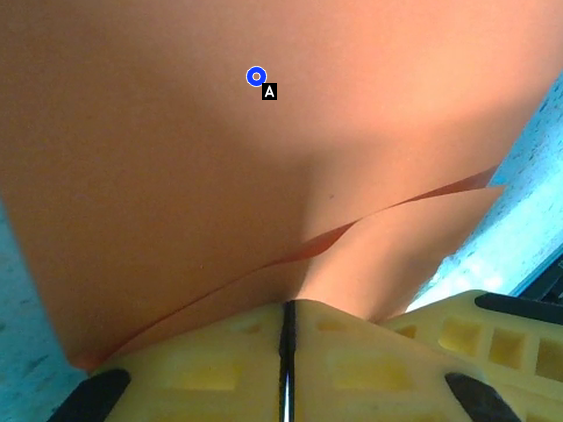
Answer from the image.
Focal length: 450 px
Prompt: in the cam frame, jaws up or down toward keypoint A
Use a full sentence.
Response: Seen from the hand camera, aiming at keypoint A calls for a shift up.

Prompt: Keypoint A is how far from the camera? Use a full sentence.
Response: The range from the camera to keypoint A is 2.1 in.

